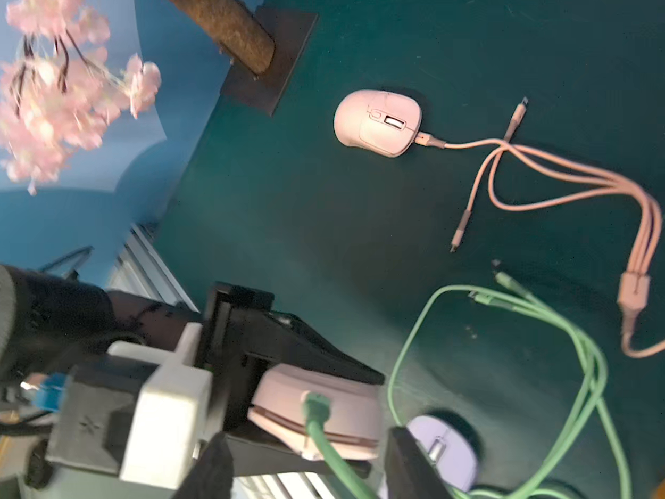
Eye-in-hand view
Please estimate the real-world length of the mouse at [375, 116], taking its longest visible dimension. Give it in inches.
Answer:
3.7
